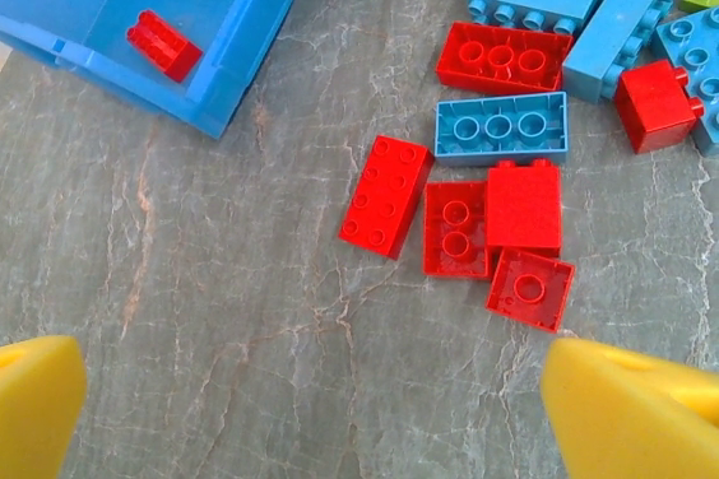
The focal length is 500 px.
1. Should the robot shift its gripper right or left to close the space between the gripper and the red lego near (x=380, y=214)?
right
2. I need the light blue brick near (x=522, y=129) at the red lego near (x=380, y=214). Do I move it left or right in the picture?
left
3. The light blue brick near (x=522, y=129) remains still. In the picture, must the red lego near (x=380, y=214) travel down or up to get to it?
up
